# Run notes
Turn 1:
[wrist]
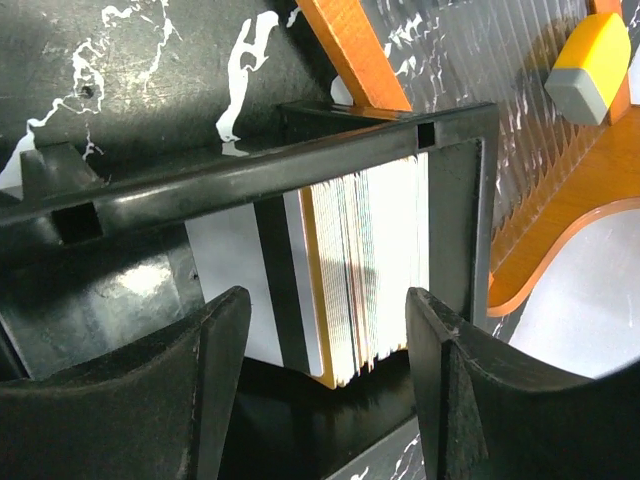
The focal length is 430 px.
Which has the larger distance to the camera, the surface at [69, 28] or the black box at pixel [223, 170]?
the surface at [69, 28]
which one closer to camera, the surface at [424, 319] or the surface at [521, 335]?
the surface at [424, 319]
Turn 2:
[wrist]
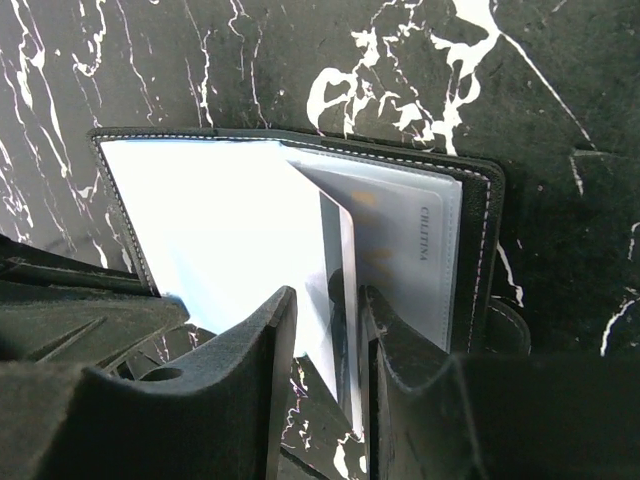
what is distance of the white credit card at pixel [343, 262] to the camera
5.8 in
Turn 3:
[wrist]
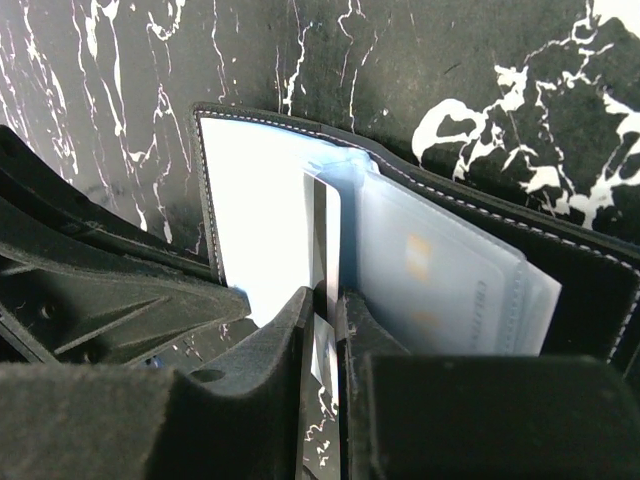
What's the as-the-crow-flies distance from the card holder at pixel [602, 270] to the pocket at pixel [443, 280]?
1.5 in
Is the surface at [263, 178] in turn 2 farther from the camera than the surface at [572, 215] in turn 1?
no
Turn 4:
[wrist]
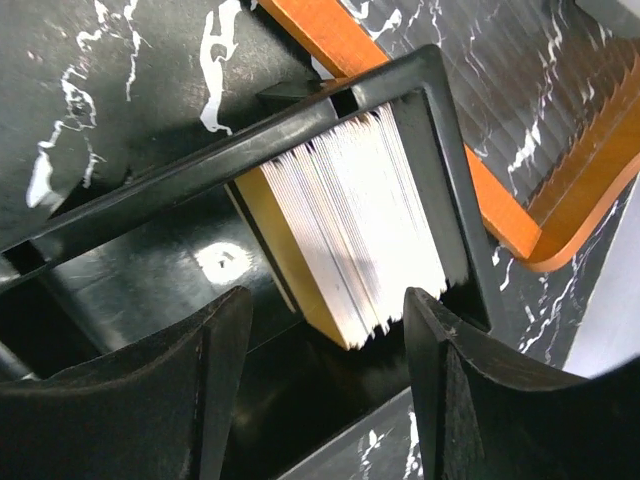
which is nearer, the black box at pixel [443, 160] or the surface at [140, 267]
the black box at pixel [443, 160]
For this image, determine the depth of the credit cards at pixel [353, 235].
6.3 in
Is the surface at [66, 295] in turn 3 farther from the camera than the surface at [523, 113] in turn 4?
no
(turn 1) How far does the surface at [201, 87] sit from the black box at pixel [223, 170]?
3.1 in
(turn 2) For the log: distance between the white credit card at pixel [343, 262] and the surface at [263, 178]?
1.6 in
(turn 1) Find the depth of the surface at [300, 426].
6.4 in
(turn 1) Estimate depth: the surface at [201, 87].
6.4 in
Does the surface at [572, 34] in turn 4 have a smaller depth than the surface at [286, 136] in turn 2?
no
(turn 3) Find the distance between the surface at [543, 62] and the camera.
3.5 in
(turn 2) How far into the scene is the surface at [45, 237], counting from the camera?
13.8 in
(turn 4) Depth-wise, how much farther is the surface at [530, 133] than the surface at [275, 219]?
3.2 in
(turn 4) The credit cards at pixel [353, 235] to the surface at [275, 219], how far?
1.1 in
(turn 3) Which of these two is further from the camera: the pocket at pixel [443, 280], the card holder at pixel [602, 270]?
the pocket
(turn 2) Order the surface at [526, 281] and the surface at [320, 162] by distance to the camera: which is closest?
the surface at [526, 281]
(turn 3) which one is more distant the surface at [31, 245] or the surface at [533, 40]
the surface at [31, 245]
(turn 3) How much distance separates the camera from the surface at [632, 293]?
3.4 in
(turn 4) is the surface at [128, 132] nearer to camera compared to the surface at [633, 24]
yes
